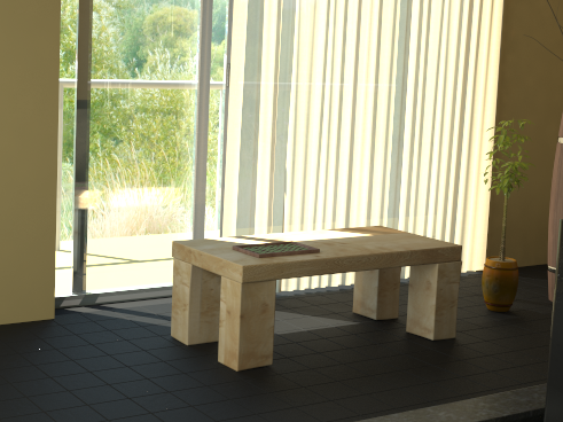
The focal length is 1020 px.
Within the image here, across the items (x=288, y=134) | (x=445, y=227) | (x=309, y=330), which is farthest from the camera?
(x=445, y=227)

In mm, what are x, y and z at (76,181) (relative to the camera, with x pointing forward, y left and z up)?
(4510, 922, 130)

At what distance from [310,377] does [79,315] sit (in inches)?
46.8

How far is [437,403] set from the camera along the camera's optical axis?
361 centimetres

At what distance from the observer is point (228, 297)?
12.5 feet

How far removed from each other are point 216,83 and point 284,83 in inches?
13.2

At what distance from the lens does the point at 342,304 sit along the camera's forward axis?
4925 millimetres

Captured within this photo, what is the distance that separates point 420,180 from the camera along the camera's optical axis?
545cm

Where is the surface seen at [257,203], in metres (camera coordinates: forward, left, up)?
(4.86, 0.12, 0.04)

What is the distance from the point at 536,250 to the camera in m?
6.13

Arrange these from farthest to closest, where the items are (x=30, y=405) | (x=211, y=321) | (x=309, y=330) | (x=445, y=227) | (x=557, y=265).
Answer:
(x=445, y=227)
(x=309, y=330)
(x=211, y=321)
(x=30, y=405)
(x=557, y=265)

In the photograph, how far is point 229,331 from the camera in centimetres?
382

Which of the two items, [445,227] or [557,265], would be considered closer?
[557,265]

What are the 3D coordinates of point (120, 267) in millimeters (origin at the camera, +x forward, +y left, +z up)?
(4711, 749, -266)

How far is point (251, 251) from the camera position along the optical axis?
394 cm

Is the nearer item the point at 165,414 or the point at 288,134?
the point at 165,414

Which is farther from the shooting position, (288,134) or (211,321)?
(288,134)

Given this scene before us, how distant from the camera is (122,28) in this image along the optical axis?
4525 mm

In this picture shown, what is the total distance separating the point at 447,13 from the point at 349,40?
69 cm

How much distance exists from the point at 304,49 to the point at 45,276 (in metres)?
1.64

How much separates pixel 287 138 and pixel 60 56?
118cm

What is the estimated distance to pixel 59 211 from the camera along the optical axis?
4481mm

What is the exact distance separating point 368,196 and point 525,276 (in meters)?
1.13
